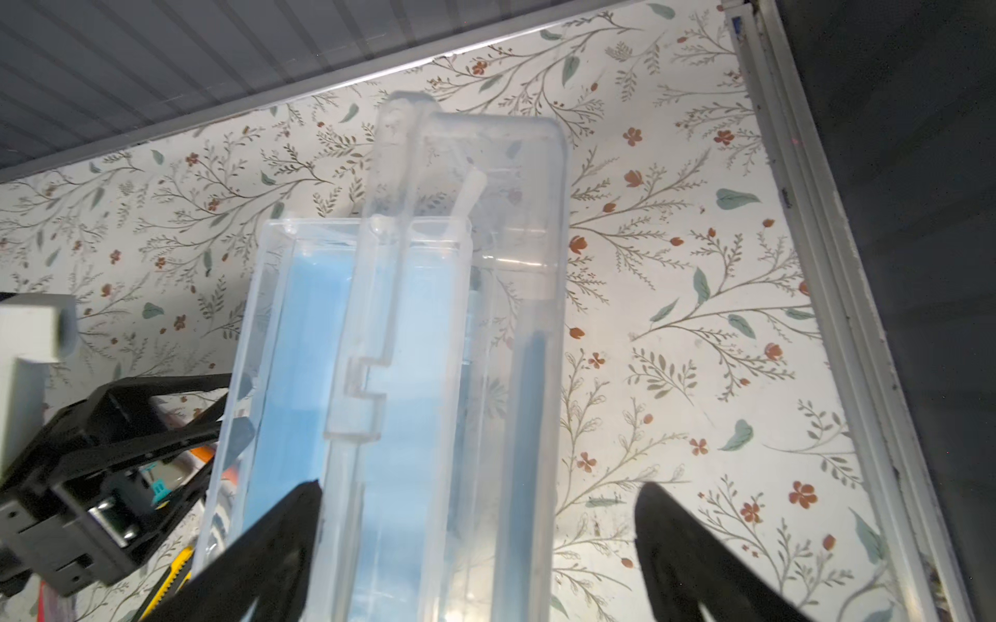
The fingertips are 0.20 m off the tabletop.
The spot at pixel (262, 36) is 0.04 m above the tabletop.
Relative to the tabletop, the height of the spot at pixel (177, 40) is 0.06 m.
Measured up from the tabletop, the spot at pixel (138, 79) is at 0.04 m.
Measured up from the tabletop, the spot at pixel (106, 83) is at 0.04 m.
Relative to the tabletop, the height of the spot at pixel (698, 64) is 0.00 m.
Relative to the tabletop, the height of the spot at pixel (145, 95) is 0.02 m.
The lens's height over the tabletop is 0.31 m.
